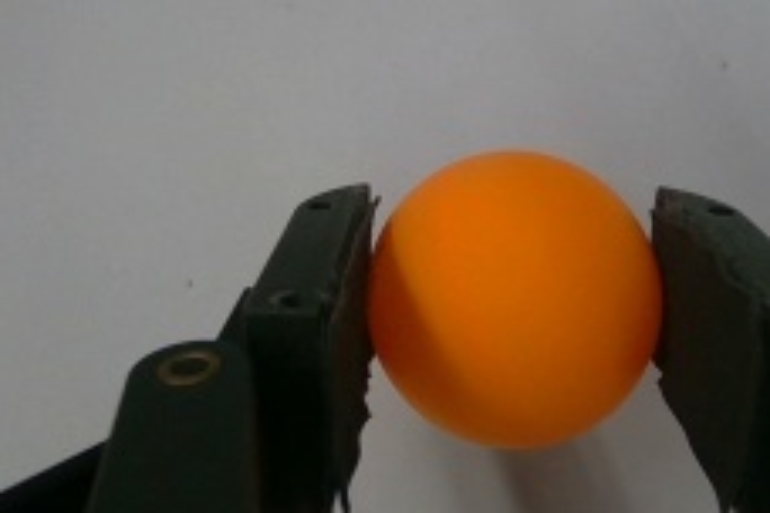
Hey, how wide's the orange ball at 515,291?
approx. 3.4 cm
